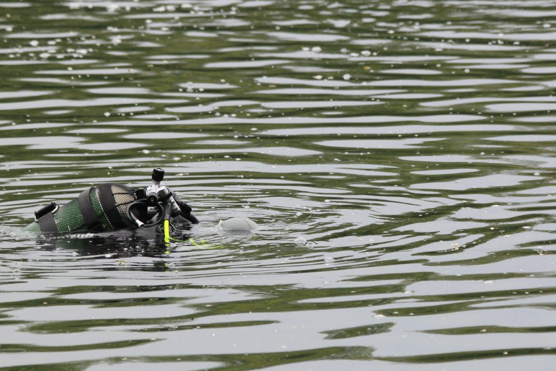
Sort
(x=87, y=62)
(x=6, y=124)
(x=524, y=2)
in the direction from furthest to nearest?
(x=524, y=2)
(x=87, y=62)
(x=6, y=124)

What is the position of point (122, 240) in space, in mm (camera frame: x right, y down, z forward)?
(-1296, 462, 19980)

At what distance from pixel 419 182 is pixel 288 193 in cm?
148

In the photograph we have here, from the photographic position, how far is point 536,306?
1713 cm

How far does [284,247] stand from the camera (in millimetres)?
19892

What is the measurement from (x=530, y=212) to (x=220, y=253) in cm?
356

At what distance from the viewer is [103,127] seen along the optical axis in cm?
2906

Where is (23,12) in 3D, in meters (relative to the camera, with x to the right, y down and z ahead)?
(-4.46, -3.03, 42.11)

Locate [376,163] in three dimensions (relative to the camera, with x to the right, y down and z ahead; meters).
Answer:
(1.05, -0.23, 25.60)

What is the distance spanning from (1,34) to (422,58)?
305 inches

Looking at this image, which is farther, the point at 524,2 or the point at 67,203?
the point at 524,2

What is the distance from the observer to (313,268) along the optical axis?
18758 millimetres

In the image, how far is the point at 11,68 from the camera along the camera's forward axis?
114 ft

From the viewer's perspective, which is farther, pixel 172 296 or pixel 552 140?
pixel 552 140

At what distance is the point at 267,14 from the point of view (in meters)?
40.9

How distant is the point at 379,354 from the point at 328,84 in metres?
17.5

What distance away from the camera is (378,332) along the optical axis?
16.2 m

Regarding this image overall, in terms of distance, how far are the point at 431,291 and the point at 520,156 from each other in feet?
26.8

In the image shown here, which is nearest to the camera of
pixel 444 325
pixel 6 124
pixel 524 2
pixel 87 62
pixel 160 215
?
pixel 444 325

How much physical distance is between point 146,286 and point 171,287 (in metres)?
0.20

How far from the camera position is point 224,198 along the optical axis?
2317 centimetres

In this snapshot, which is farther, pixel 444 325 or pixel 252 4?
pixel 252 4

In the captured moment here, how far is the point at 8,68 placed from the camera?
34.8 m
